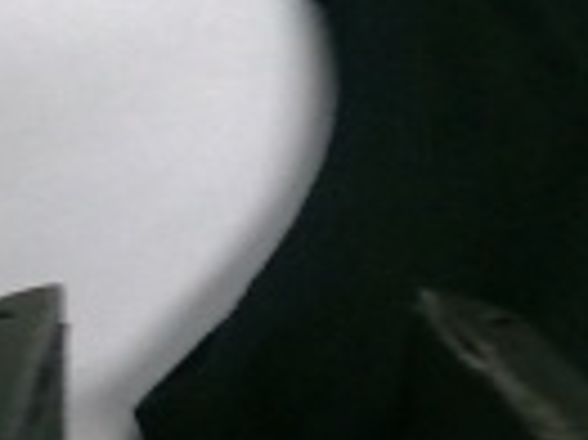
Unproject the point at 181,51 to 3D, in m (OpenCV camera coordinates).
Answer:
(-0.017, -0.025, 0.149)

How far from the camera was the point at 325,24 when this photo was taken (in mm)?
165

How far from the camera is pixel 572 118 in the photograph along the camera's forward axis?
17.2cm

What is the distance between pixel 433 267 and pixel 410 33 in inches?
2.07

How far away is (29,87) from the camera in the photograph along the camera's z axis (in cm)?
13.4

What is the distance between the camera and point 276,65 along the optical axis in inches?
6.13

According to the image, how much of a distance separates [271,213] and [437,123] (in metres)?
0.034

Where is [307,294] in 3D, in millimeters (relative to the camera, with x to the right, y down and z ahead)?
(1, 10, 124)

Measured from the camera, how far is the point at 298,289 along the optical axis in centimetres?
12.5

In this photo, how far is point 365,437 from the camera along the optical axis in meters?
0.102

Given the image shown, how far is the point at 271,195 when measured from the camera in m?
0.141

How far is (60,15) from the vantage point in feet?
0.470

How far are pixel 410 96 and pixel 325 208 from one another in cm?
3.0

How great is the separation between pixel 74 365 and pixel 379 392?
36mm

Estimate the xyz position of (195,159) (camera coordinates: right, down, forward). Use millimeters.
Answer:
(-14, -8, 138)

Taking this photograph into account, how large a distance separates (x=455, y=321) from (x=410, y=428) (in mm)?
13

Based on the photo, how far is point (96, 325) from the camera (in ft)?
0.385

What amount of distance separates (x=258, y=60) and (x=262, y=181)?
2.4cm
